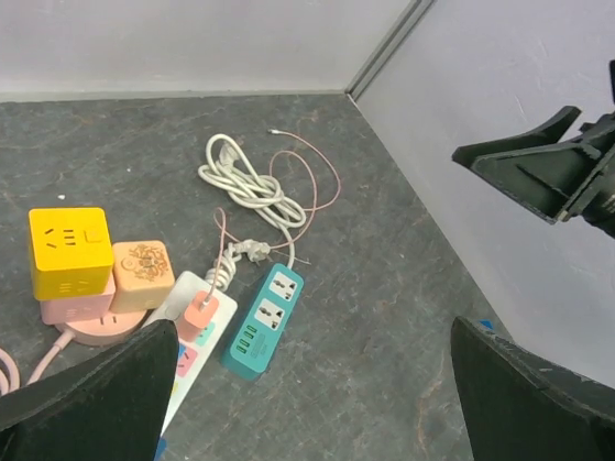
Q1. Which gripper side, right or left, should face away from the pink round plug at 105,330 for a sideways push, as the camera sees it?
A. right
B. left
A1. A

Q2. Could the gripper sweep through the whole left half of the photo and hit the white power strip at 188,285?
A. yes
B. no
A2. A

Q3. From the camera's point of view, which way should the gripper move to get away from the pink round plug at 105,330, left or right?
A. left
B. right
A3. B

